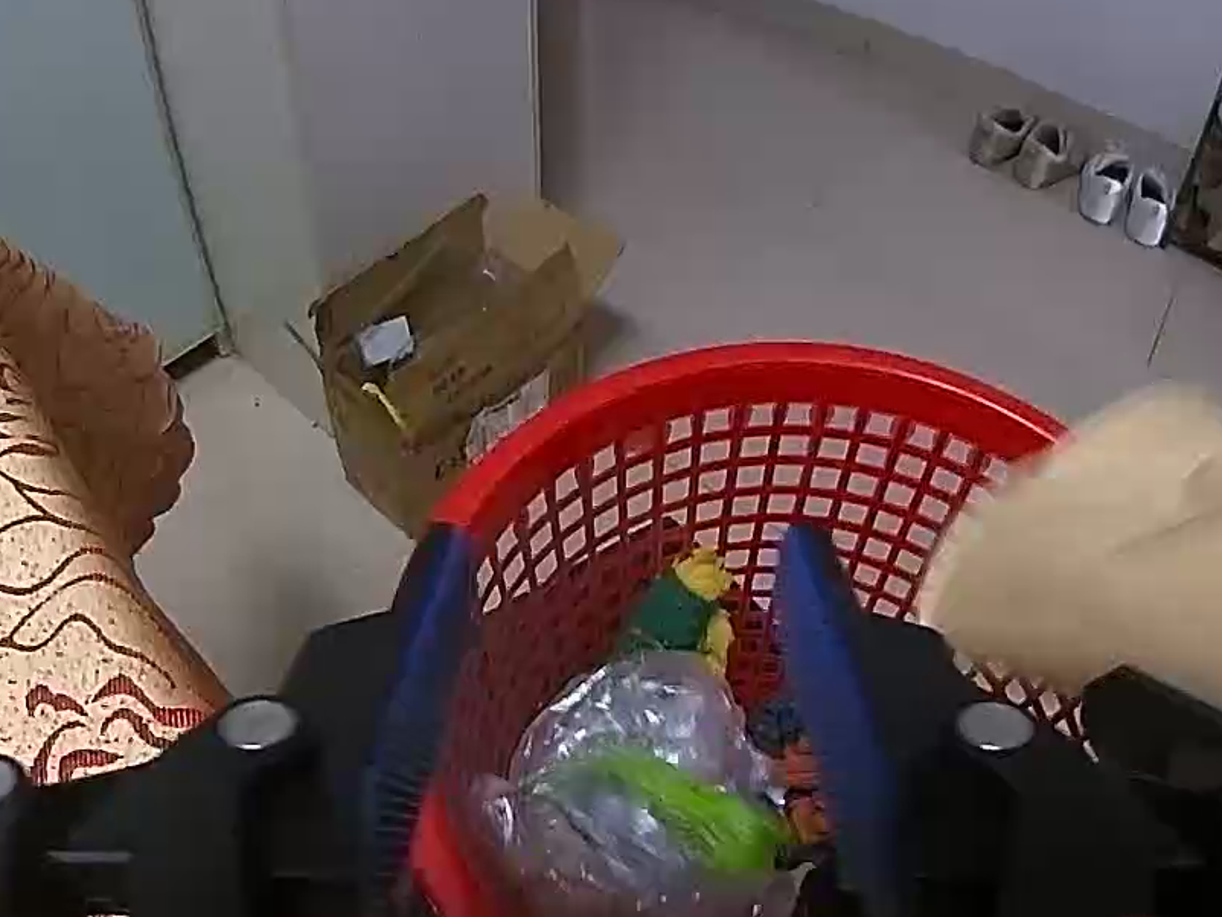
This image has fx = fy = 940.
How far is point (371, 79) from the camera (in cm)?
84.7
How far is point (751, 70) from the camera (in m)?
1.880
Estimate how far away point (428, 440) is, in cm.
90.1
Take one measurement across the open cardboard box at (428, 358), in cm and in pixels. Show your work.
Real size: about 36.2 cm
Endpoints: (337, 446), (577, 216)
Size in pixels = sqrt((577 - 337)^2 + (446 - 216)^2) = 332 px
